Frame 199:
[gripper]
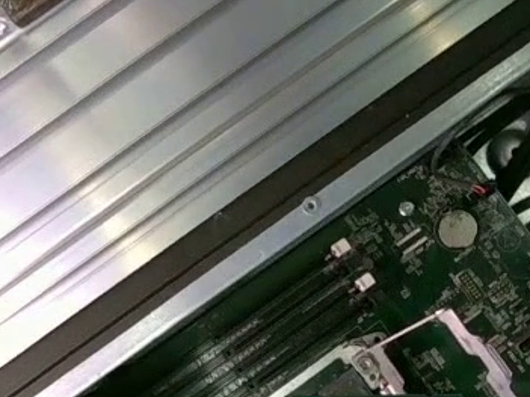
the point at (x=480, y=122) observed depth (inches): 12.6
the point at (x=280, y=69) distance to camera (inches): 13.9
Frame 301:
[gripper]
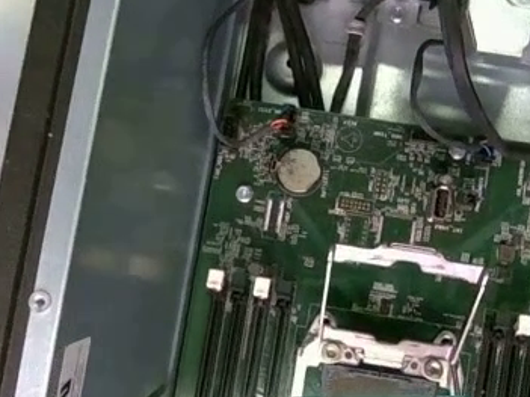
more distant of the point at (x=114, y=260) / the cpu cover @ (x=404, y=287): cpu cover @ (x=404, y=287)
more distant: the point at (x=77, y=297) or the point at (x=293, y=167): point at (x=293, y=167)
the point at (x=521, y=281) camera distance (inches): 10.3
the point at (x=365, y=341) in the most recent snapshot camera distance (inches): 10.2
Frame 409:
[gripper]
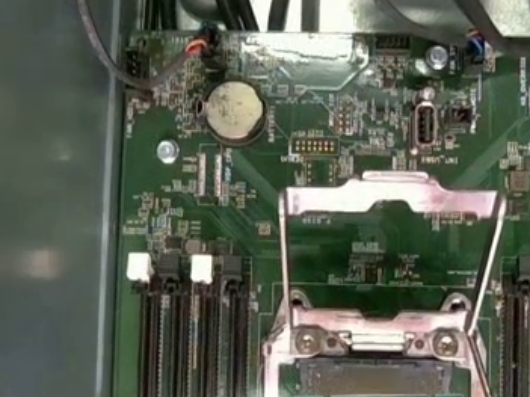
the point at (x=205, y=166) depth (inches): 8.4
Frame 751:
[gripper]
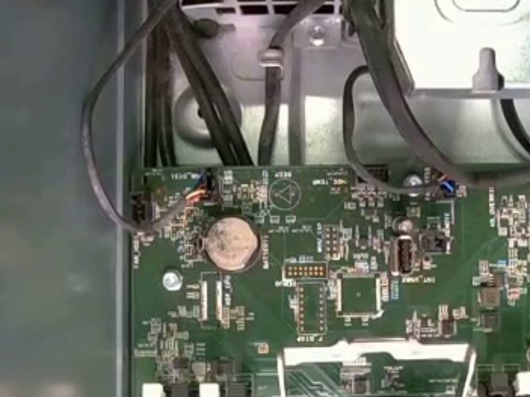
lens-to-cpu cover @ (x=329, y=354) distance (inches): 9.0
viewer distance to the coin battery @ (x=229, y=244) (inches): 9.0
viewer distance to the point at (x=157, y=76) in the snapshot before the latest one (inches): 8.0
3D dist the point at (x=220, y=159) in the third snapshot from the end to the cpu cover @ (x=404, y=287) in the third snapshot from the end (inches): 4.1
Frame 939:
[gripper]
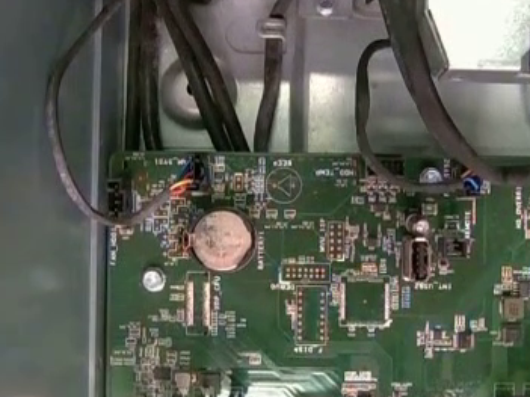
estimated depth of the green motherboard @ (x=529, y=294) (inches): 7.7
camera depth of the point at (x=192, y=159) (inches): 7.6
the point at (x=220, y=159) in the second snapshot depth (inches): 11.2
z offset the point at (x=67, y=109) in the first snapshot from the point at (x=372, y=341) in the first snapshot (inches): 2.6
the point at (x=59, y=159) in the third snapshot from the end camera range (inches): 7.0
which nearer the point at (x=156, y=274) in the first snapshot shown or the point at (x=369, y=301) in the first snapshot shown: point at (x=156, y=274) in the first snapshot shown
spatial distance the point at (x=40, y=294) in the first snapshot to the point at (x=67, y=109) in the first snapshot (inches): 4.3
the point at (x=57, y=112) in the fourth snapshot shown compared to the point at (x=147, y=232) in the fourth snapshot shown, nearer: point at (x=57, y=112) in the fourth snapshot shown
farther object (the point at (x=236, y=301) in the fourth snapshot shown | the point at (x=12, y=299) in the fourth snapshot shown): point at (x=236, y=301) in the fourth snapshot shown
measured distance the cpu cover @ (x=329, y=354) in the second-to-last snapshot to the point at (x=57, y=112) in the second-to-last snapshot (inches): 5.1
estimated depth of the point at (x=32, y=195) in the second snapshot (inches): 5.3
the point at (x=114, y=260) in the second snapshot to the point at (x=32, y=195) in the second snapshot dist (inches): 2.3
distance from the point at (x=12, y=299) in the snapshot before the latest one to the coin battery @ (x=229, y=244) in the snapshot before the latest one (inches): 3.4
